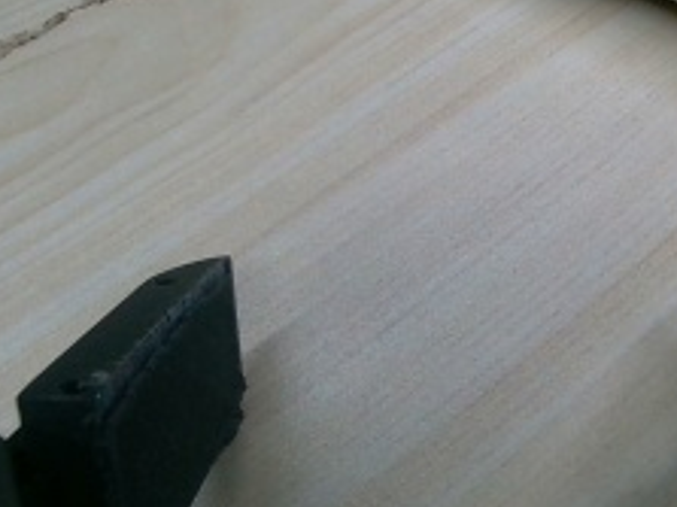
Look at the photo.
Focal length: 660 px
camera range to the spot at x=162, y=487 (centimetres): 7.2
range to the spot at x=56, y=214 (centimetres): 12.8
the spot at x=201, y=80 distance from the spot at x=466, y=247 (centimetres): 6.6
